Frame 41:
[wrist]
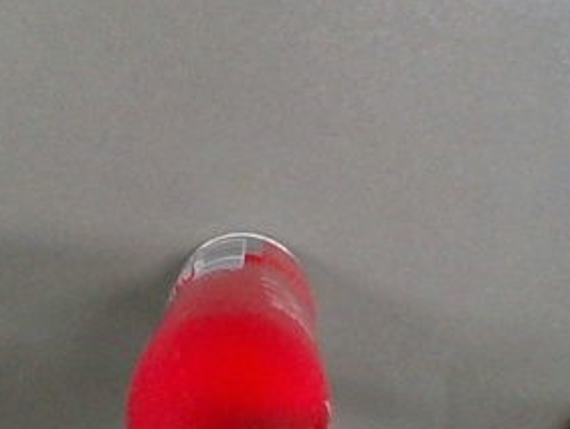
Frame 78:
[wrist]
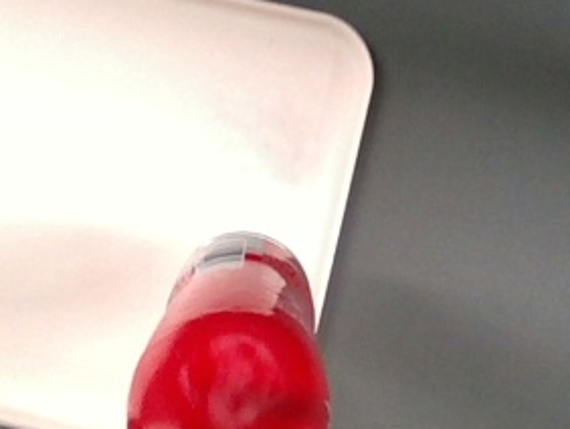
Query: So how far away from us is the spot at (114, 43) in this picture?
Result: The camera is separated from the spot at (114, 43) by 17.1 in.
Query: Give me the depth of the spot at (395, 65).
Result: The spot at (395, 65) is at a depth of 17.1 in.
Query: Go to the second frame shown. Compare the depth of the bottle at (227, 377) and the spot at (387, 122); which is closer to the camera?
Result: Between the spot at (387, 122) and the bottle at (227, 377), the nearer to the camera turns out to be the bottle at (227, 377).
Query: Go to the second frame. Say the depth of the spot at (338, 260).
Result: Along the camera's viewing axis, the spot at (338, 260) is 17.5 in out.
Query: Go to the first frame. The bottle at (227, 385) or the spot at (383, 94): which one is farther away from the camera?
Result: In terms of distance to the camera, between the bottle at (227, 385) and the spot at (383, 94) the larger belongs to the spot at (383, 94).
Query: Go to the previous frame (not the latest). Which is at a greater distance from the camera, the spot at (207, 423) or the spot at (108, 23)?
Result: Of the spot at (207, 423) and the spot at (108, 23), the one sitting further away is the spot at (108, 23).
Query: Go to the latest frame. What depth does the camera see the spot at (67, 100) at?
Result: Relative to the camera, the spot at (67, 100) sits at a depth of 17.2 in.
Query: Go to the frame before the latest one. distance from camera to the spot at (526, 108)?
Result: Measured from the camera, the spot at (526, 108) is 11.7 in away.
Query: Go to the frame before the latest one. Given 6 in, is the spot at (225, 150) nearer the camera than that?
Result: No.
